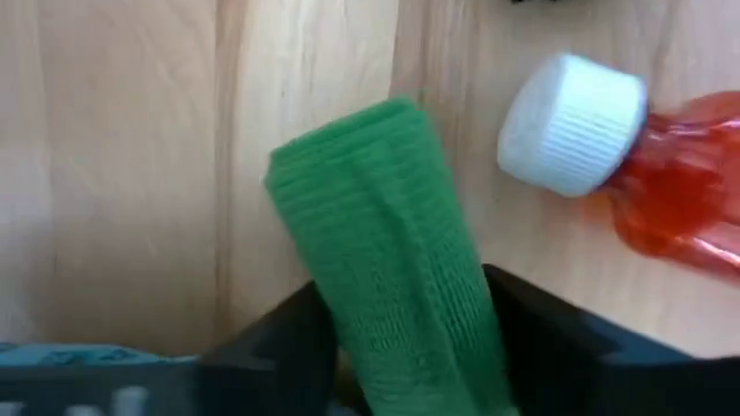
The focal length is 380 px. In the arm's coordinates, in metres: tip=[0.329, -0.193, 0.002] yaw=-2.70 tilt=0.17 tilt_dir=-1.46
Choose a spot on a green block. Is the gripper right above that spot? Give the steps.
Green block: at (393, 266)
Spot straight below the gripper: (407, 277)
Error right in the picture ≈ -0.007 m
Error up in the picture ≈ 0.015 m
Picture right, in the arm's axes = (cos(yaw), sin(yaw)) = (cos(-2.70), sin(-2.70)) = (-0.904, -0.427)
Picture up, in the arm's axes = (-sin(yaw), cos(yaw)) = (0.427, -0.904)
Move = error right × picture right + error up × picture up = -0.007 × (-0.904, -0.427) + 0.015 × (0.427, -0.904) = (0.013, -0.011) m
Target = tip + move = (0.329, -0.193) + (0.013, -0.011) = (0.342, -0.204) m
Length of the move = √(0.013² + (-0.011)²) = 0.017 m
Lined up (within 0.02 m)? 0.017 < 0.02, so yes
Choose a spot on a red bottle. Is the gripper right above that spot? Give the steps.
Red bottle: at (648, 173)
Spot straight below the gripper: (407, 277)
Error right in the picture ≈ 0.057 m
Error up in the picture ≈ 0.032 m
Picture right, in the arm's axes = (cos(yaw), sin(yaw)) = (cos(-2.70), sin(-2.70)) = (-0.904, -0.427)
Picture up, in the arm's axes = (-sin(yaw), cos(yaw)) = (0.427, -0.904)
Move = error right × picture right + error up × picture up = 0.057 × (-0.904, -0.427) + 0.032 × (0.427, -0.904) = (-0.038, -0.053) m
Target = tip + move = (0.329, -0.193) + (-0.038, -0.053) = (0.291, -0.246) m
Length of the move = √((-0.038)² + (-0.053)²) = 0.065 m
Lined up (within 0.02 m)? 0.065 ≥ 0.02, so no
